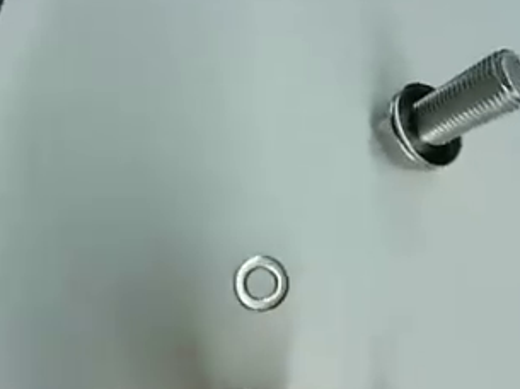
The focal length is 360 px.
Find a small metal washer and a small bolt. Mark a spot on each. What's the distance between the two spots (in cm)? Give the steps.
Small metal washer: at (260, 304), depth: about 12.6 cm
Small bolt: at (427, 121), depth: about 11.5 cm
Gap in the image plane: about 9.2 cm
Depth gap = 12.6 - 11.5 = 1.1 cm
Straight-line distance = sqrt(gap in the image plane^2 + depth gap^2) = sqrt(9.2^2 + 1.1^2) = 9.3 cm
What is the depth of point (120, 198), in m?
0.120
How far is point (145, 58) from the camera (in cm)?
12.4
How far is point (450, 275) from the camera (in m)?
0.141
